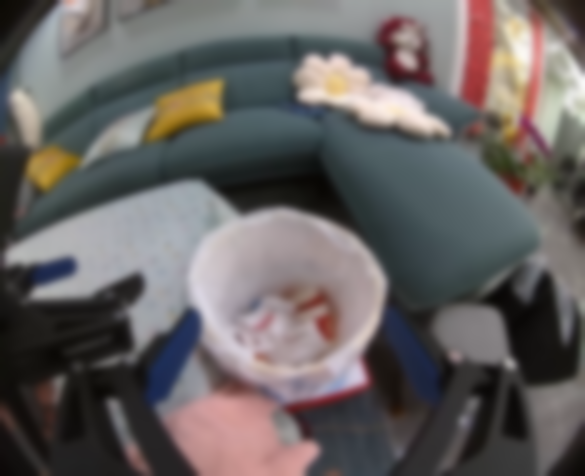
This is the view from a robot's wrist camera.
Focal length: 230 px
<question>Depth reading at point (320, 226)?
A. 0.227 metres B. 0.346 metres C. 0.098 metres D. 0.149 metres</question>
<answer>B</answer>
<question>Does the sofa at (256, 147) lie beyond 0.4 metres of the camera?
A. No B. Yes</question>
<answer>B</answer>
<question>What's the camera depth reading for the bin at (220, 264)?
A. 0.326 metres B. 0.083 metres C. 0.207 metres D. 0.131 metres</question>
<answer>A</answer>
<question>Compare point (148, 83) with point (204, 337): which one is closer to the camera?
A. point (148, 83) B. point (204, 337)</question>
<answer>B</answer>
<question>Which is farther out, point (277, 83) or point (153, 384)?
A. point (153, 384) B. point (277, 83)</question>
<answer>B</answer>
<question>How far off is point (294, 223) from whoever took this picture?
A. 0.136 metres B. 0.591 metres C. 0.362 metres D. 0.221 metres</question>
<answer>C</answer>
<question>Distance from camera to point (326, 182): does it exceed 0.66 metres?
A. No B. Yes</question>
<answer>B</answer>
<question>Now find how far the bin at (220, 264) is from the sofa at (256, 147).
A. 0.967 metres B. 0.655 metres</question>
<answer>B</answer>
